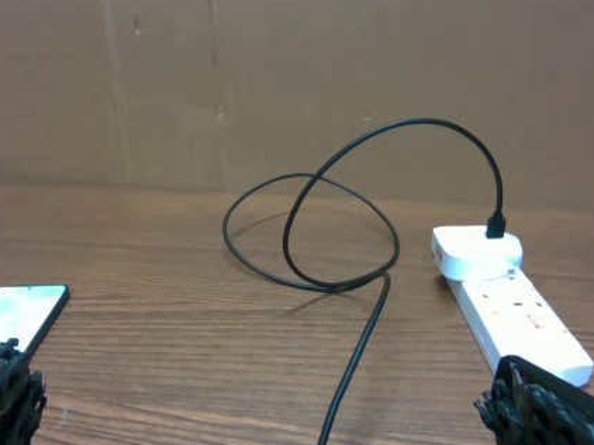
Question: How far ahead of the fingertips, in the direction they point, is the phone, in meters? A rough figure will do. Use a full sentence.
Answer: The fingertips would draw even with the phone after a forward move of 0.25 metres.

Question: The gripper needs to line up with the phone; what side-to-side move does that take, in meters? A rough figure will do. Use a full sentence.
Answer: The arm's lateral step to align the jaws with the phone is 0.23 metres to the left.

